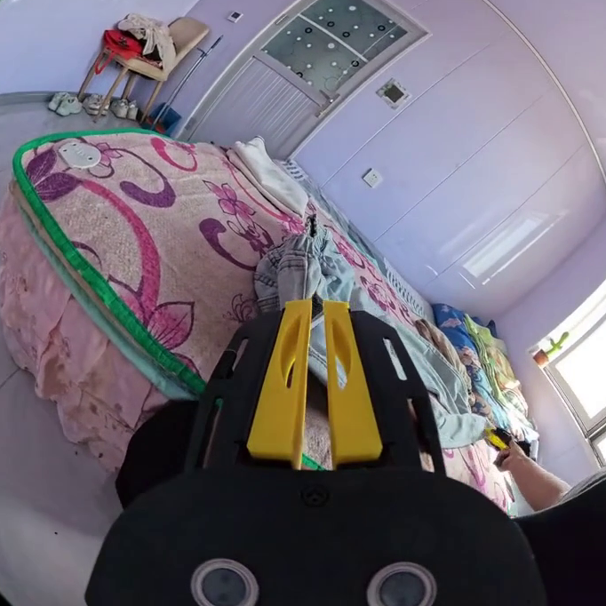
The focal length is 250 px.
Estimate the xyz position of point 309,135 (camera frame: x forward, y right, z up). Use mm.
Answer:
(2016, 38, 1551)

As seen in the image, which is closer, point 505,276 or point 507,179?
point 507,179

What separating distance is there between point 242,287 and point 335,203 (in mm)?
2063

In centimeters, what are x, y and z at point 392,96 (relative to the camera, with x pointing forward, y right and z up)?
(169.9, 77.0, 187.3)

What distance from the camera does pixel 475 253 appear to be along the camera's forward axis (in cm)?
221.0

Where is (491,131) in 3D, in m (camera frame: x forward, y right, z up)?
(1.608, 1.776, 1.653)

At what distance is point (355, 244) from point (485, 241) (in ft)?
5.201

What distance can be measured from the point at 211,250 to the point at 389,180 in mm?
2164

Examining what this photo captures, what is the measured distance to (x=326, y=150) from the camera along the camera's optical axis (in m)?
2.063

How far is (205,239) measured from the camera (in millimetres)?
467

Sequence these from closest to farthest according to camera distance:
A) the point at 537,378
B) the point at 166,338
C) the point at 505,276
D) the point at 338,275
the point at 166,338, the point at 338,275, the point at 537,378, the point at 505,276

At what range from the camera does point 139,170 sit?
0.420 m

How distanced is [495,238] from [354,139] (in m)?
1.767

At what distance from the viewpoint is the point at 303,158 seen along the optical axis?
213.6cm

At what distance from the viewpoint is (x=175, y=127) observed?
2.087m

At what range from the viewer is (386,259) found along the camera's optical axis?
2427 mm

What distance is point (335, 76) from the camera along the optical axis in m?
1.725

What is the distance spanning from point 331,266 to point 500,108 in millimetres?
2611

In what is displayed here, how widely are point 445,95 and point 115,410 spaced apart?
2921 millimetres

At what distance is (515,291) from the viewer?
2265 mm

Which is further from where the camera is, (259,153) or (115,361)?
(259,153)

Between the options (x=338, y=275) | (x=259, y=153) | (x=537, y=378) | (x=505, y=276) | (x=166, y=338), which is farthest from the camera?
(x=505, y=276)
